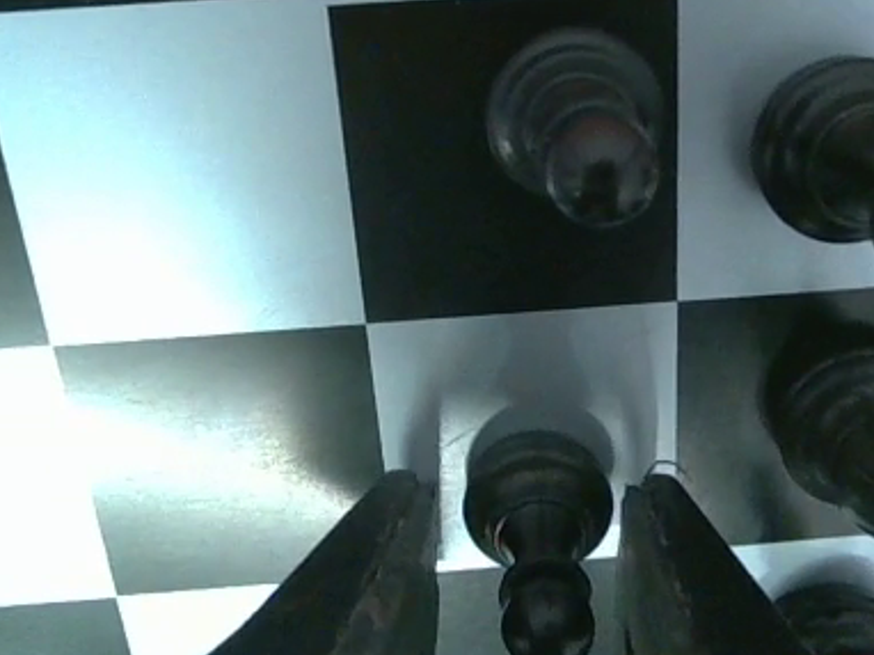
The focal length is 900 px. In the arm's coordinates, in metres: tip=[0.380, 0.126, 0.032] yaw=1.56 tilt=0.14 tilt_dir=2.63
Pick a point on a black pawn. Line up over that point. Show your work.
Black pawn: at (538, 495)
Going straight down, the gripper lands at: (537, 524)
Error right in the image ≈ 0.000 m
Error up in the image ≈ 0.006 m
Image right, in the arm's axes = (cos(yaw), sin(yaw)) = (cos(1.56), sin(1.56)) = (0.011, 1.000)
Image up, in the arm's axes = (-sin(yaw), cos(yaw)) = (-1.000, 0.011)
Move = error right × image right + error up × image up = 0.000 × (0.011, 1.000) + 0.006 × (-1.000, 0.011) = (-0.006, 0.000) m
Target = tip + move = (0.380, 0.126) + (-0.006, 0.000) = (0.374, 0.126) m
Distance to move = √((-0.006)² + 0.000²) = 0.006 m
Lined up already (within 0.02 m)? 0.006 < 0.02, so yes
